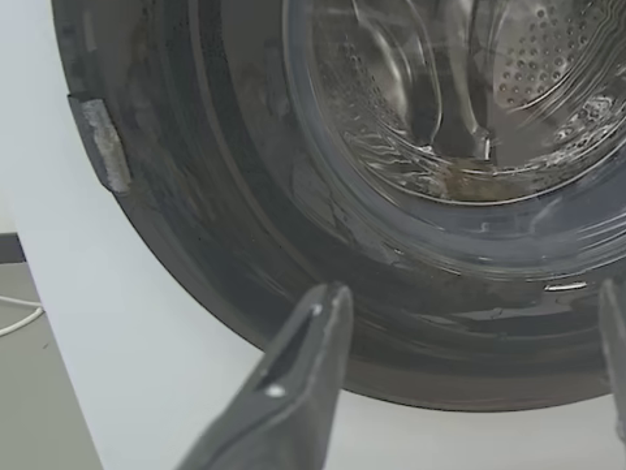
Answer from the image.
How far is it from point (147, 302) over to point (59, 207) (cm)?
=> Somewhere around 7.7 cm.
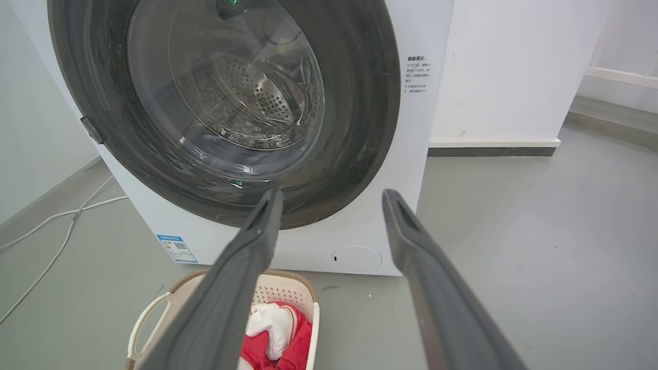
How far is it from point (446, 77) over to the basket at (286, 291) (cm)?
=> Somewhere around 84.3 cm.
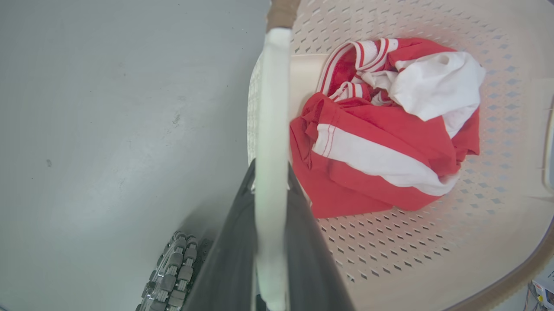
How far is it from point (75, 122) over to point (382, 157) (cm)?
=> Somewhere around 50.1 cm.
